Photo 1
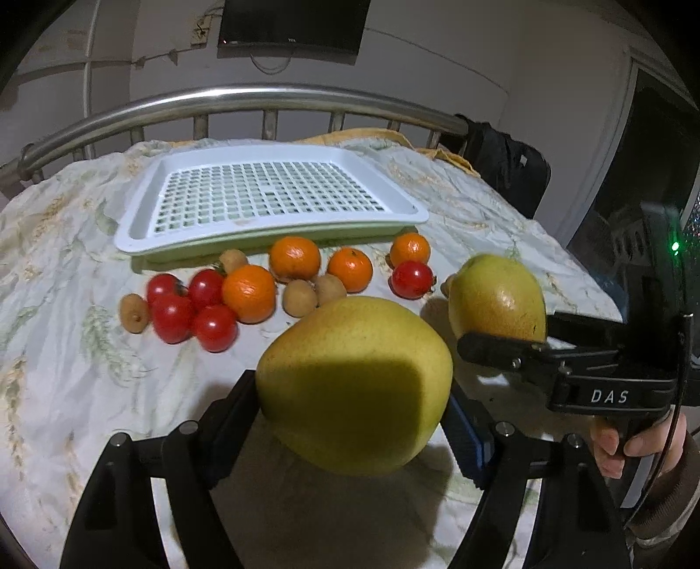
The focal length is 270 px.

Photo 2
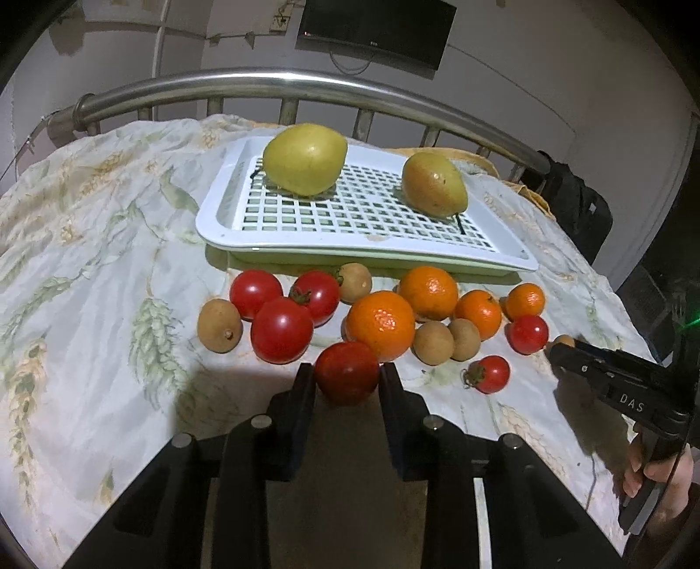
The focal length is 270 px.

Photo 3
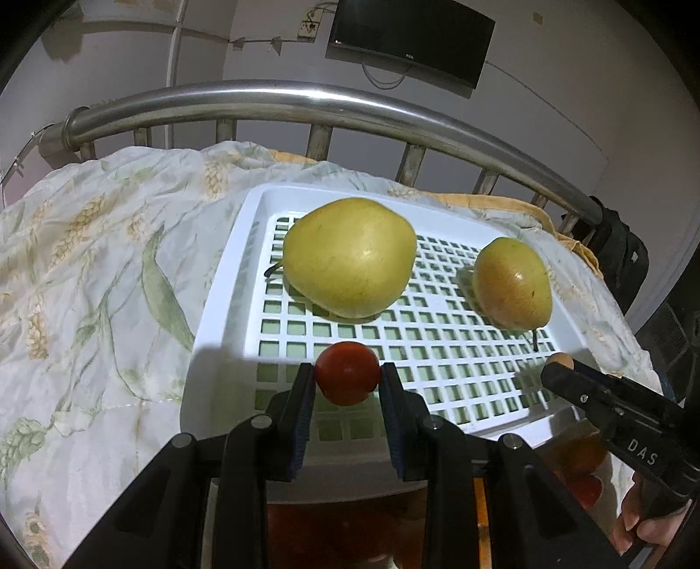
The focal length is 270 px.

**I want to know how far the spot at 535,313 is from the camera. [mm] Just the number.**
171

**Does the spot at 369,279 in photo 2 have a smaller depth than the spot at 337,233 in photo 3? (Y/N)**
N

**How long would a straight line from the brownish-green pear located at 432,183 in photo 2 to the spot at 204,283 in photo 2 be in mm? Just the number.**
228

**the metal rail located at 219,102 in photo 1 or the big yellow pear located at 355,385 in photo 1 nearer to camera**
big yellow pear

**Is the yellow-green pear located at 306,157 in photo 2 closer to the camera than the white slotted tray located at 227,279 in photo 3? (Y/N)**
N

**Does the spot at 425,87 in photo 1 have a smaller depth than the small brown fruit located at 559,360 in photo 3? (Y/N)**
N

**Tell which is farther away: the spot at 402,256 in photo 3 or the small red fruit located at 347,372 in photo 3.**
spot at 402,256 in photo 3

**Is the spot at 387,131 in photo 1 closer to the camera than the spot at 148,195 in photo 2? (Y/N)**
N

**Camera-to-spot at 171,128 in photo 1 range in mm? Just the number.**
1003

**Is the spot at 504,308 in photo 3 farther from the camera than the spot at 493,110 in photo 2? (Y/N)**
N

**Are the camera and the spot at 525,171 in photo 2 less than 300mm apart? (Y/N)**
N

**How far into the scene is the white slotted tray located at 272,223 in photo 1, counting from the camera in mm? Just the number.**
202

